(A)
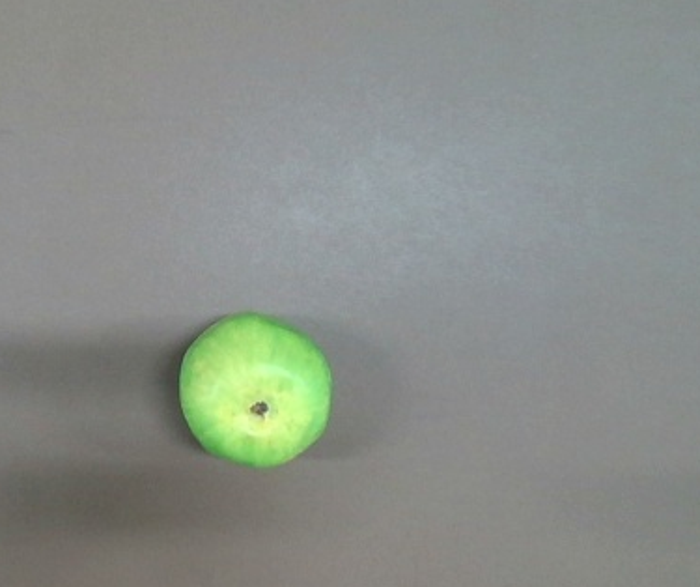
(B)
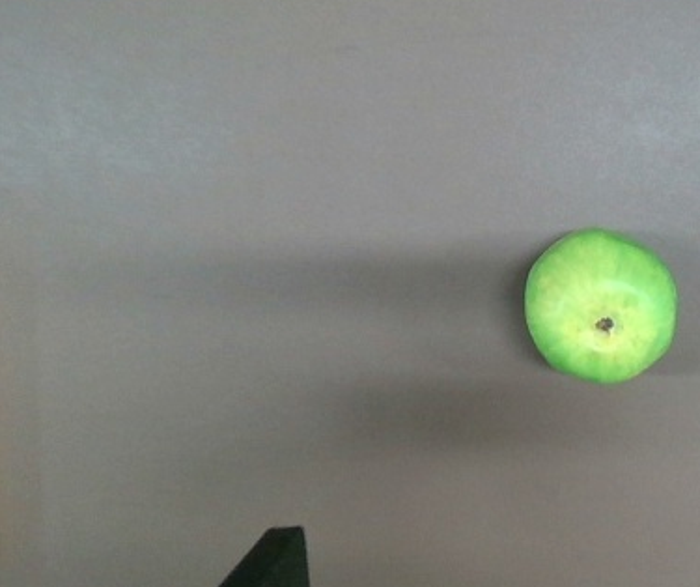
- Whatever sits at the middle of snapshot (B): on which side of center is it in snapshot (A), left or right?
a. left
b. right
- a. left
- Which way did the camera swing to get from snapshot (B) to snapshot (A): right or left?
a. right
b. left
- a. right
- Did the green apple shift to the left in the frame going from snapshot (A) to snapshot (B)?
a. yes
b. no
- b. no
